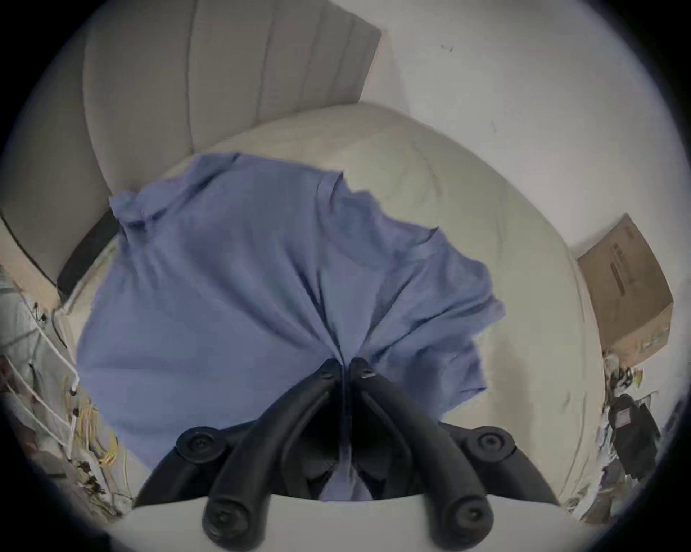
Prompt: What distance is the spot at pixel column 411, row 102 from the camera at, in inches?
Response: 25.6 in

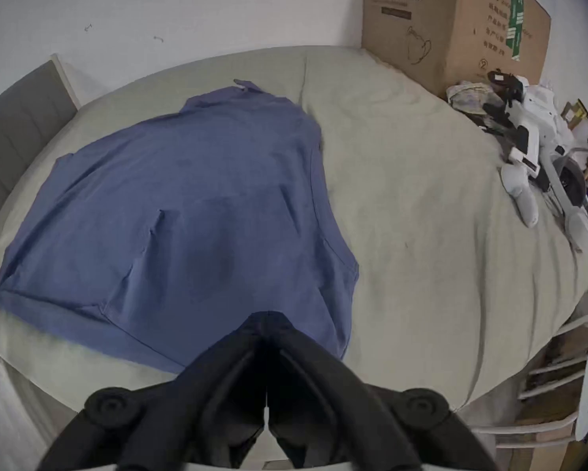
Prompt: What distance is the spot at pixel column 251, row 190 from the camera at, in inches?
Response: 10.3 in

